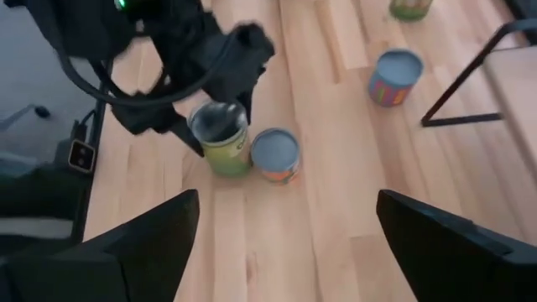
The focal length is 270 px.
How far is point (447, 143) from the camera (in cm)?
39.4
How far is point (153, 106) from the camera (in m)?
0.240
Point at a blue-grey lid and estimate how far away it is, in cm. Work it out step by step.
Pixel: (399, 64)
Edge pixels: (376, 67), (423, 67)
Size in the image = 423 - 376 = 47 px
Actual size ~ 6.4 cm
Distance from the camera = focal length * actual size / size in the image = 270 * 6.4 / 47 = 36.8 cm
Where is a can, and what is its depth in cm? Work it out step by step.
Pixel: (274, 145)
Edge pixels: (251, 156), (299, 156)
Size in the image = 299 - 251 = 48 px
Actual size ~ 6.2 cm
Distance from the camera = focal length * actual size / size in the image = 270 * 6.2 / 48 = 34.9 cm
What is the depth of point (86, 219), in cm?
40.8
